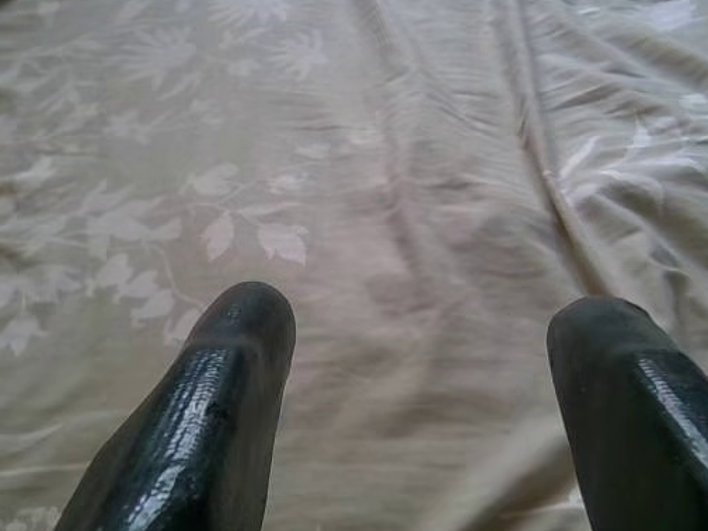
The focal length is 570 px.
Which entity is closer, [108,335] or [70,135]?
[108,335]

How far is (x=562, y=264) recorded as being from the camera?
0.318 m

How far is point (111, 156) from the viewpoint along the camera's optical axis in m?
0.425

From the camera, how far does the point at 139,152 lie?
425mm

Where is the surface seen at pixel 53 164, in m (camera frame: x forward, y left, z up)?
(0.425, 0.219, 0.073)

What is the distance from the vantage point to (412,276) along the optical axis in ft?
1.067

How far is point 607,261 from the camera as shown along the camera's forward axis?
12.26 inches

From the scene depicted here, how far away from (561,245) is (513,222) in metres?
0.032

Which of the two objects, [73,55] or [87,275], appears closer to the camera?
[87,275]

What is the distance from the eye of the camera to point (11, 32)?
53.7 centimetres

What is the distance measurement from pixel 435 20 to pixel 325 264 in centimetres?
27.1

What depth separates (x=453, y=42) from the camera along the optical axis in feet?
1.529

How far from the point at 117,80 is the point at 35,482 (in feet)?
1.091

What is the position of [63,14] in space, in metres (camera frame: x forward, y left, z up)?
(0.552, 0.272, 0.236)

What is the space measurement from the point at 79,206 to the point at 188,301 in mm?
125

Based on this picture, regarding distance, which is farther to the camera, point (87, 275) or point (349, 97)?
point (349, 97)

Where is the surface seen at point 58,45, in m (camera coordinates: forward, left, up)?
(0.521, 0.263, 0.196)

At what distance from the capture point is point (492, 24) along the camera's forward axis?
47.6 centimetres

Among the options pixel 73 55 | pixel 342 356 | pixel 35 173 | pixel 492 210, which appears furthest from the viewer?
pixel 73 55

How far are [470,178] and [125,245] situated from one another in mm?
226

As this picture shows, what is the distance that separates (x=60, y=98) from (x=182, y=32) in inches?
4.73

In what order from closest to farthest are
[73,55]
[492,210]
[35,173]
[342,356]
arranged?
[342,356] < [492,210] < [35,173] < [73,55]

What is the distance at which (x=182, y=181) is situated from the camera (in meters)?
0.400
